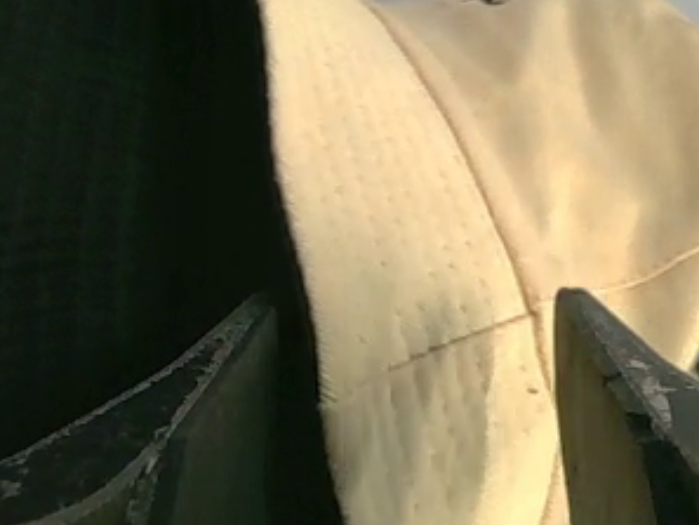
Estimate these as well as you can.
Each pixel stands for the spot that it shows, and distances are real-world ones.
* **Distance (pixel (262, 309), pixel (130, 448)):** 48 millimeters
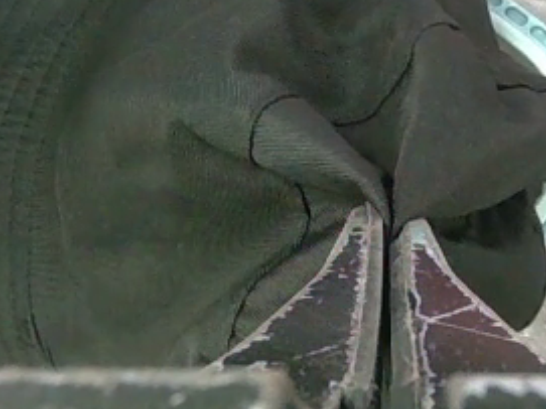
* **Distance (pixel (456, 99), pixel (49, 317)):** 123 millimeters
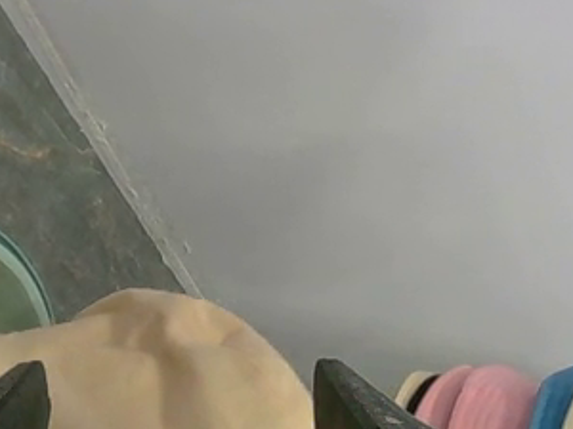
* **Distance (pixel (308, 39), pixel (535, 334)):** 365 millimeters
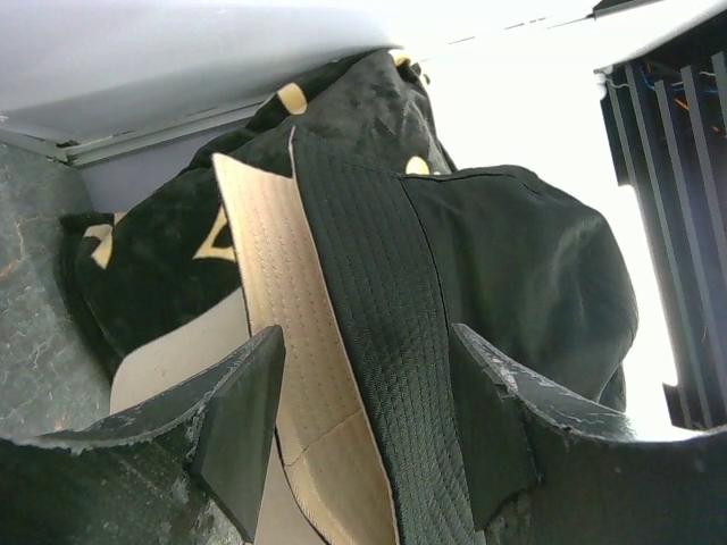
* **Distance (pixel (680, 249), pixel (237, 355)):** 2563 millimeters
